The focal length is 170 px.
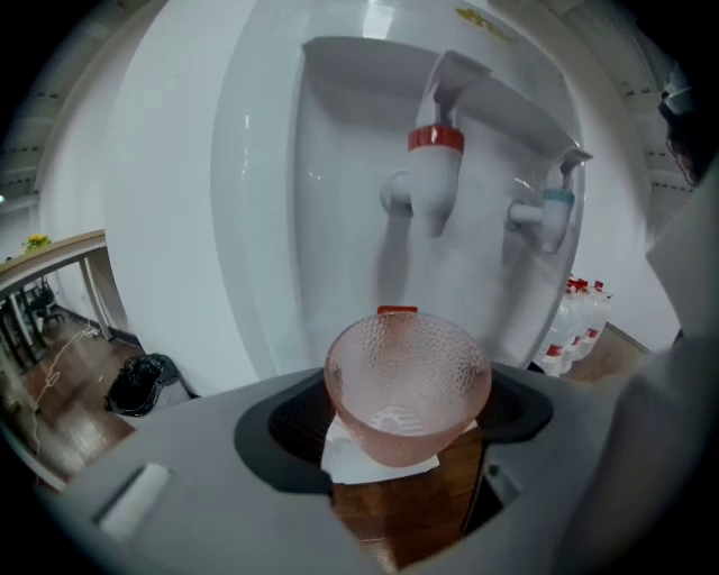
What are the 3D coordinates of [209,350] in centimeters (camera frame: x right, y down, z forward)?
(-34.7, 14.7, 29.6)

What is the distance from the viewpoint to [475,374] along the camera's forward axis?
0.247ft

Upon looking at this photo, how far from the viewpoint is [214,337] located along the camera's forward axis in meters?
0.29

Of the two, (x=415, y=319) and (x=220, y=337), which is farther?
(x=220, y=337)

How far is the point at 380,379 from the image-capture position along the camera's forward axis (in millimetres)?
105

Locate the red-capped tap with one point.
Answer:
(433, 169)

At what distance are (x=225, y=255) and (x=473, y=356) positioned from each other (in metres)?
0.38

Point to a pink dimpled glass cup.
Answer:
(406, 384)

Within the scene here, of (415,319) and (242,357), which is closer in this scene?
(415,319)

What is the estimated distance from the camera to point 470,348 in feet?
0.27

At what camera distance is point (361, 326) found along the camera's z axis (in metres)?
0.10

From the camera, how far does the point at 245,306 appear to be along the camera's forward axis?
291 millimetres

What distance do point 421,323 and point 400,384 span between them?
0.152 ft

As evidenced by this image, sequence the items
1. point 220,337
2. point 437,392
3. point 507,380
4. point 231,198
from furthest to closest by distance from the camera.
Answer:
1. point 220,337
2. point 231,198
3. point 437,392
4. point 507,380

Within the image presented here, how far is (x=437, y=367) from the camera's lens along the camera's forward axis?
0.10 meters

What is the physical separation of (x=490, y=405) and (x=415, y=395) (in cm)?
5.2

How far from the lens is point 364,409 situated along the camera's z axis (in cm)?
10.1

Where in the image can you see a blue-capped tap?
[549, 213]

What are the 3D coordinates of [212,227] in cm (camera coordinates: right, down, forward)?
(-26.8, -10.7, 23.8)

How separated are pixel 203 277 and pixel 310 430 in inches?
14.11
